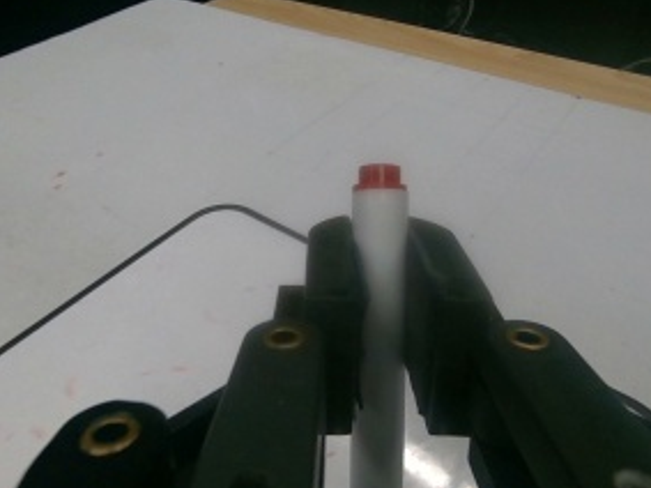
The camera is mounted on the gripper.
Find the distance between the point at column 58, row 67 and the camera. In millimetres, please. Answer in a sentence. The depth at the point at column 58, row 67 is 378 millimeters.
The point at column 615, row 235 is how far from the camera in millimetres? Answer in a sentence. The camera is separated from the point at column 615, row 235 by 215 millimeters.
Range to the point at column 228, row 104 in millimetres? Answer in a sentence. The point at column 228, row 104 sits 321 millimeters from the camera.
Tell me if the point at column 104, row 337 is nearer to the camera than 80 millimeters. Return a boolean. False
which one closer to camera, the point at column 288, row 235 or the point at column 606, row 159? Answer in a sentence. Between the point at column 288, row 235 and the point at column 606, row 159, the one that comes first in depth is the point at column 288, row 235.
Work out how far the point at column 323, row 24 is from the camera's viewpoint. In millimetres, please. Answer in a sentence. In camera coordinates, the point at column 323, row 24 has a depth of 458 millimeters.
